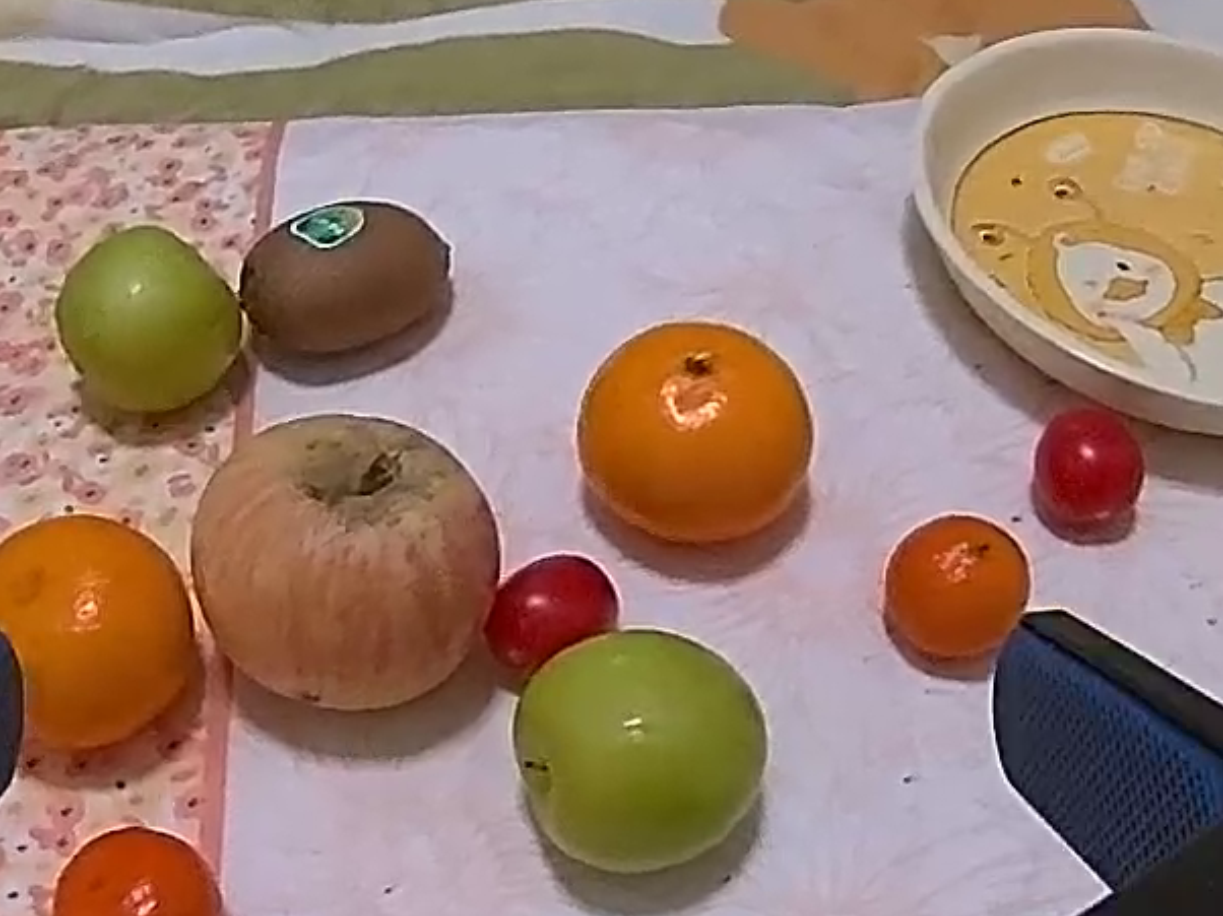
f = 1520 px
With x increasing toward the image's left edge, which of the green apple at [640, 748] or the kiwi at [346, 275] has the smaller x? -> The green apple.
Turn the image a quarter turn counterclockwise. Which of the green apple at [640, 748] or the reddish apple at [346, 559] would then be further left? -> The reddish apple.
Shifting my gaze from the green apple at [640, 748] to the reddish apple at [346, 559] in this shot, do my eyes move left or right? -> Left.
